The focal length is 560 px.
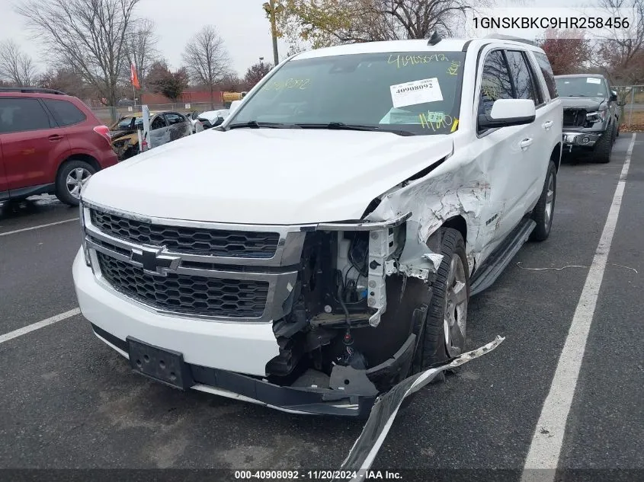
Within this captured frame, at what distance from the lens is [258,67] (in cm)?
5953

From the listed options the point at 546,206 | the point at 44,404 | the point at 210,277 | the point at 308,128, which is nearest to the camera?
the point at 210,277

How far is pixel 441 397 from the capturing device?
3055 mm

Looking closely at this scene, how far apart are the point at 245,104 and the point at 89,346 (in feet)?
7.02

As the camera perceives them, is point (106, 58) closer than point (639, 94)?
No

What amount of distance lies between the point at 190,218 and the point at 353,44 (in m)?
2.70

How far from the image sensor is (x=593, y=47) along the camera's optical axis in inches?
1292

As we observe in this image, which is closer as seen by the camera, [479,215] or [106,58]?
[479,215]

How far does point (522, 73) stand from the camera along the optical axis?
196 inches

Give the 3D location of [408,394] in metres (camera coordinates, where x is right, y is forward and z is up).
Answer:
(0.37, 2.43, -0.67)

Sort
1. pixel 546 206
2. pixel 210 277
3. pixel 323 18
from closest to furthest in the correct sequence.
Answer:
pixel 210 277 < pixel 546 206 < pixel 323 18

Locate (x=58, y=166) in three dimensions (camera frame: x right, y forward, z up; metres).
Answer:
(-3.97, 8.47, 1.13)

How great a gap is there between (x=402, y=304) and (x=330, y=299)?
12.6 inches

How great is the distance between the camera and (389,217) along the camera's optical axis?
234cm

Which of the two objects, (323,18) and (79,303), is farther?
(323,18)

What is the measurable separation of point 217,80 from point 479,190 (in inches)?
2253

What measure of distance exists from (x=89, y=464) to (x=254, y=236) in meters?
1.34

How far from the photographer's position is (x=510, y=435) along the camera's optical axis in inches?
107

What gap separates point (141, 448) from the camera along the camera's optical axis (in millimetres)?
2686

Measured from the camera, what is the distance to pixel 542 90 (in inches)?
214

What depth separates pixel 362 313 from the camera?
95.8 inches

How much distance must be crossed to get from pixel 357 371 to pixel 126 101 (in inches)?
1619

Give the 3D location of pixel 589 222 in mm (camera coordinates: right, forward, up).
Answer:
(3277, 6883, 224)
